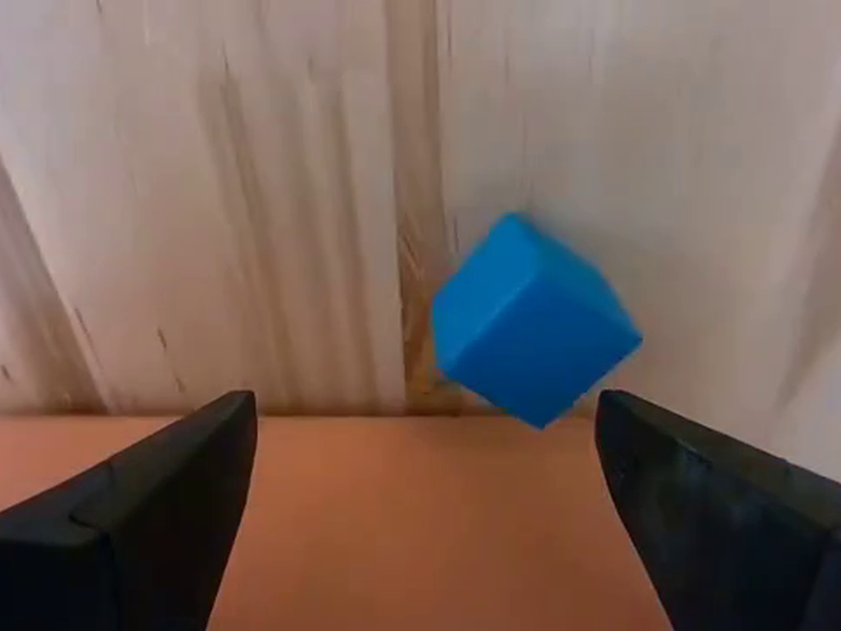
The distance from the gripper fingertips to the little blue block at (533, 323) is what? Roughly is fine.
Approx. 3 centimetres.
